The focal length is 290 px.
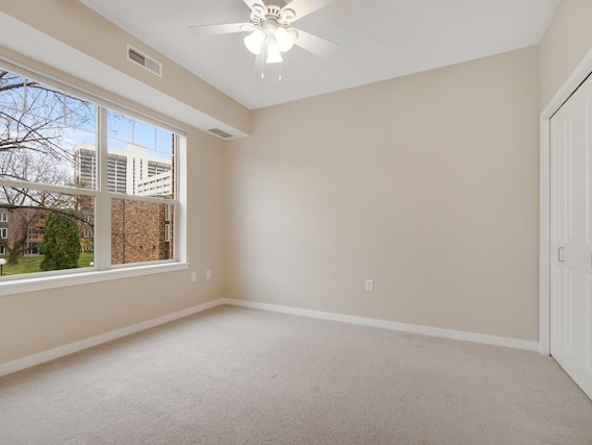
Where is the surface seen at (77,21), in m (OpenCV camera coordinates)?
(-1.68, -1.54, 2.19)

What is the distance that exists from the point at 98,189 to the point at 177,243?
3.91ft

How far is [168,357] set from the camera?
2488mm

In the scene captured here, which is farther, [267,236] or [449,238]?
[267,236]

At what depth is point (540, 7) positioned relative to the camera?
224 centimetres

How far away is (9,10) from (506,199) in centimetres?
418

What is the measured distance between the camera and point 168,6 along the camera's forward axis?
7.33 feet

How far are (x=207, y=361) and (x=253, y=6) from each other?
2.72m

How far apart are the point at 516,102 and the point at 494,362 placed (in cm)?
239

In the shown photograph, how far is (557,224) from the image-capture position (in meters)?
2.43

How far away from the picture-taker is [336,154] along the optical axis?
3626 millimetres

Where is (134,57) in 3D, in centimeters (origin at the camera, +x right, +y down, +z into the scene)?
(-147, -150, 260)

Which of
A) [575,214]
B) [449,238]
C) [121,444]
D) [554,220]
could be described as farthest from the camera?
[449,238]

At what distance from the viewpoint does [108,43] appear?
7.83ft

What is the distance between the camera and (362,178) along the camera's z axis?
3.46 m

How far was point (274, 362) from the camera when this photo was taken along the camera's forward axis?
245 cm

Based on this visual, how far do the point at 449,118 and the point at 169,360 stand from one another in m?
3.59

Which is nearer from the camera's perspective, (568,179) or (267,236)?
(568,179)

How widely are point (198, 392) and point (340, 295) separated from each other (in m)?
2.02

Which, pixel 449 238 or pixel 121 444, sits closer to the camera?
pixel 121 444

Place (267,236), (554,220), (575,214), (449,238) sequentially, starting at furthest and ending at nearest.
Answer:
1. (267,236)
2. (449,238)
3. (554,220)
4. (575,214)

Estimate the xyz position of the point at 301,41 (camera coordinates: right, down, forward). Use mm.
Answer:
(40, -1411, 2237)

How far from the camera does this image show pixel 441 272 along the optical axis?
305 centimetres
